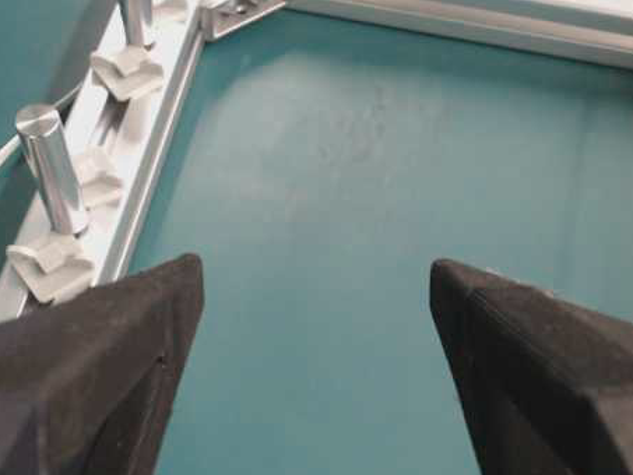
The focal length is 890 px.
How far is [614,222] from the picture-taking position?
334 millimetres

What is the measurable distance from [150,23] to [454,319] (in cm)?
20.5

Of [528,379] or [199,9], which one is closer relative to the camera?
[528,379]

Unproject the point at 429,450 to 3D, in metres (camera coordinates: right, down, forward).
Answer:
(0.036, 0.067, 0.282)

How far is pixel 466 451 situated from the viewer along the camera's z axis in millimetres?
283

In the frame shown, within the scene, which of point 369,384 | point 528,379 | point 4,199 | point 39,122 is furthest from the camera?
point 4,199

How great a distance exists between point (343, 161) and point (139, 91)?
0.081m

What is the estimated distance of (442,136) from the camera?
351 mm

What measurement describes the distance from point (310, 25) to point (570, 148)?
4.67 inches

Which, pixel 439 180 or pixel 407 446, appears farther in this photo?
pixel 439 180

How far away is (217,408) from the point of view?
28.4 cm

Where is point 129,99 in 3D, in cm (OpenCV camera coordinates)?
(-6.6, -4.8, 31.1)

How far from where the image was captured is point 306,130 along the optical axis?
0.347 meters

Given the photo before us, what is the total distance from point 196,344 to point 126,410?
161mm

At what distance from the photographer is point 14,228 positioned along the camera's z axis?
313 millimetres

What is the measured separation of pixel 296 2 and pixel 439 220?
11.5 cm

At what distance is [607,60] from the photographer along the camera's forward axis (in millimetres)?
372

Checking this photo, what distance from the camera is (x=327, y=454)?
0.915ft

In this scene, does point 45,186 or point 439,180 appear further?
point 439,180

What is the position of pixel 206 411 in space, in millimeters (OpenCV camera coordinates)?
(-35, 56, 283)

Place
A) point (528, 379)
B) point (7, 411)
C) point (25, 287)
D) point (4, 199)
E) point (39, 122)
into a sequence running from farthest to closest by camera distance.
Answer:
1. point (4, 199)
2. point (25, 287)
3. point (39, 122)
4. point (528, 379)
5. point (7, 411)

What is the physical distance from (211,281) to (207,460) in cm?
6.4

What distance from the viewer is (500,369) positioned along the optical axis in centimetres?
12.7
